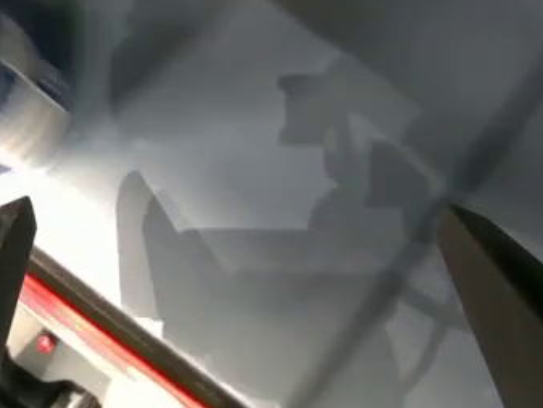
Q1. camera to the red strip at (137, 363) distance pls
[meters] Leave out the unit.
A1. 0.184

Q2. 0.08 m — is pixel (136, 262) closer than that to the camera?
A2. No

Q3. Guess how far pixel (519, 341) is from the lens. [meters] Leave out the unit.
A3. 0.097

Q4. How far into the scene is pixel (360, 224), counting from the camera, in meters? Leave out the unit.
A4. 0.196

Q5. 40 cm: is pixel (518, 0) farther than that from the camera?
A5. No

